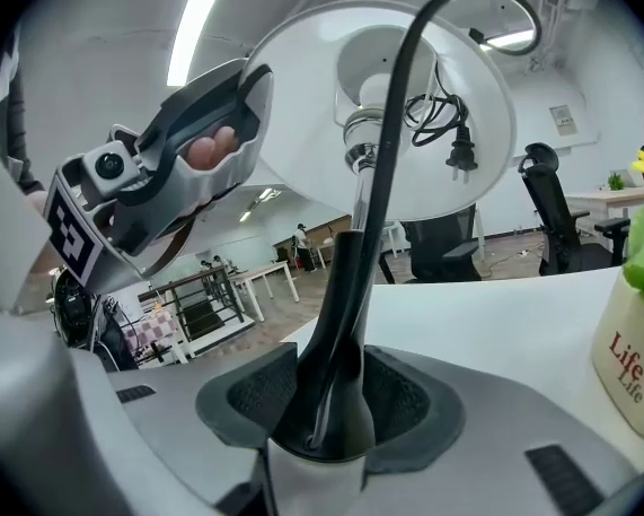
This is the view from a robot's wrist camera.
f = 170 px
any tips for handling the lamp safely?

Grip it firmly by its stem, keep the loose cord from snagging, and avoid squeezing the shade or bumping the bulb.

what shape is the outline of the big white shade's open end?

It's round, seen as a slightly tilted oval.

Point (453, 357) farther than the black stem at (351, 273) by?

0.05 metres

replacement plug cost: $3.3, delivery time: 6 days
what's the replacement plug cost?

$3.3

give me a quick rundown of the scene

A gripper is holding something dark in its jaws up close, with a white lamp shade and a coiled cord with a plug behind it. Another hand-held gripper with a black and white marker is on the left, and a pot with red lettering sits on a white table at the right. Behind that is an open office-like room with black chairs, desks and strip lights.

